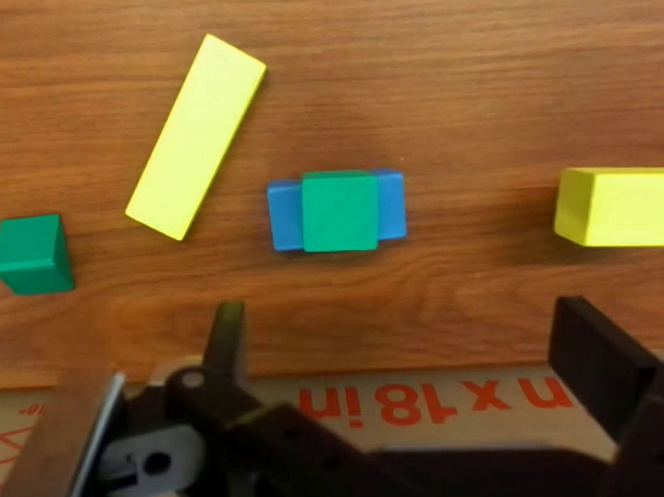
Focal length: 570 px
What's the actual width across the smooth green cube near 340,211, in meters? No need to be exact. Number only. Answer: 0.03
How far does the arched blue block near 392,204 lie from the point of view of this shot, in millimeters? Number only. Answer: 249
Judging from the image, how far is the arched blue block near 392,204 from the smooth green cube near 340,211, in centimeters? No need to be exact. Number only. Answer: 3
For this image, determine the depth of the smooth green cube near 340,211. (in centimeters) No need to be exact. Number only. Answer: 22
